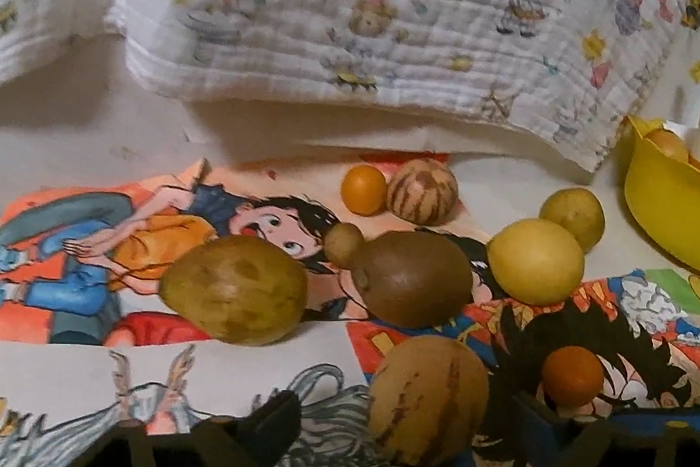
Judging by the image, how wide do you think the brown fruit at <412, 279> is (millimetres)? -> Looks like 66 mm.
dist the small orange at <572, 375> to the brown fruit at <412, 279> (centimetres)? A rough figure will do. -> 9 cm
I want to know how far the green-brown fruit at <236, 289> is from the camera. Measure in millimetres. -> 172 mm from the camera.
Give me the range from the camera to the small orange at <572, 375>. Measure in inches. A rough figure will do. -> The depth is 8 in.
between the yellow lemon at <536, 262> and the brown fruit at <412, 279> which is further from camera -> The yellow lemon is further away.
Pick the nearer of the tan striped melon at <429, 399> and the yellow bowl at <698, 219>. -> The tan striped melon sits closer.
